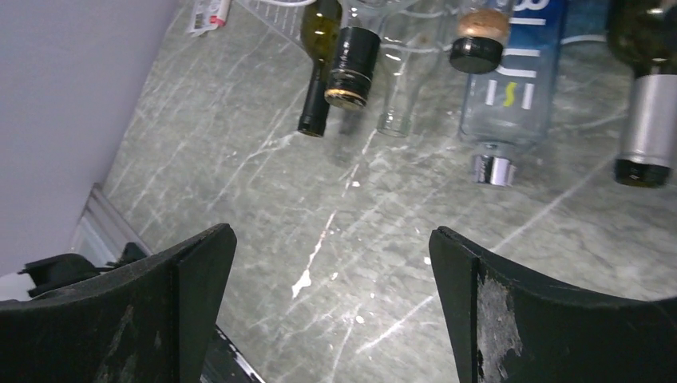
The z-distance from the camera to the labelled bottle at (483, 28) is 0.18 m.
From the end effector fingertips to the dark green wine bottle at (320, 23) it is 0.27 m.
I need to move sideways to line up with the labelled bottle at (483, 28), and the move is 0.08 m right.
